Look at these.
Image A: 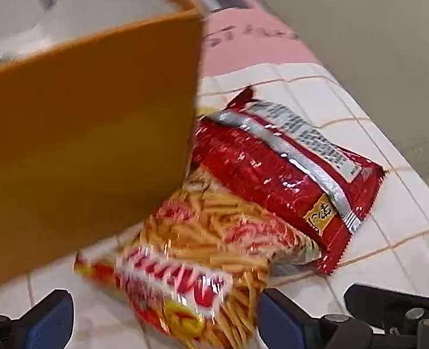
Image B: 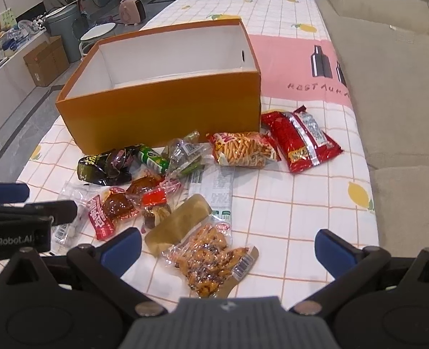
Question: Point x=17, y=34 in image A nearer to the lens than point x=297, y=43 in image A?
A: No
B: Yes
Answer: B

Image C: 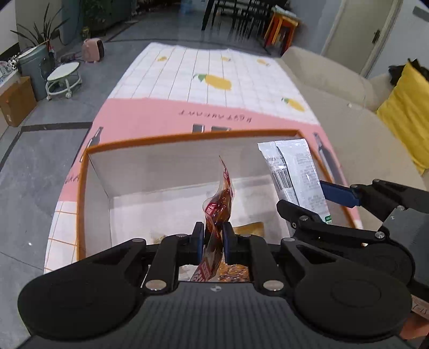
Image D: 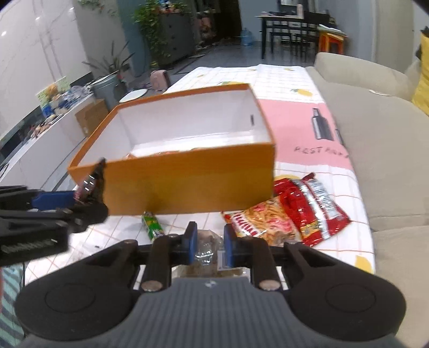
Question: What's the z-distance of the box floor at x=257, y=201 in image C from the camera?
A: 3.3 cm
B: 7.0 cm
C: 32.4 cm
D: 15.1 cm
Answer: C

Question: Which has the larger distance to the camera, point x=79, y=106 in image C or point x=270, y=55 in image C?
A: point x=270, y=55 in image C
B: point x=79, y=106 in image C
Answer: A

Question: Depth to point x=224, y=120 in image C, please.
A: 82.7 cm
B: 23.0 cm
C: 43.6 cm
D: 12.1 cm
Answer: C

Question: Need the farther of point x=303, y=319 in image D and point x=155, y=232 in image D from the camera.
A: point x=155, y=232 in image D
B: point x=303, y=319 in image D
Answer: A

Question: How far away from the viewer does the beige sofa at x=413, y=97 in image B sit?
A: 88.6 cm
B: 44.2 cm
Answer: B

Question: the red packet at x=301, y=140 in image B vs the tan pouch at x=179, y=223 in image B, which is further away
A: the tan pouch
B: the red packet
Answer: B

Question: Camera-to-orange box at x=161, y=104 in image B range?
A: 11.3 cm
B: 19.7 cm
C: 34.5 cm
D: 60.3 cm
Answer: C

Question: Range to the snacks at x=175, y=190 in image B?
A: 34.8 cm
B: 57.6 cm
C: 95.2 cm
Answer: A

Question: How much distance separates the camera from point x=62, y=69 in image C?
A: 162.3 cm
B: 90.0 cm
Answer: B

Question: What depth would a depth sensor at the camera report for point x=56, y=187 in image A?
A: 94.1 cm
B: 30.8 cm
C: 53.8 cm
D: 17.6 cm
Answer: D

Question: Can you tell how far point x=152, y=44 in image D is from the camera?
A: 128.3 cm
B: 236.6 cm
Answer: B

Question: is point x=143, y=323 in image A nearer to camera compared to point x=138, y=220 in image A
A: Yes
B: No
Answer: A

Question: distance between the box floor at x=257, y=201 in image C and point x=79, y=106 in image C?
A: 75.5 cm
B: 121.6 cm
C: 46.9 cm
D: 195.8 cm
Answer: B

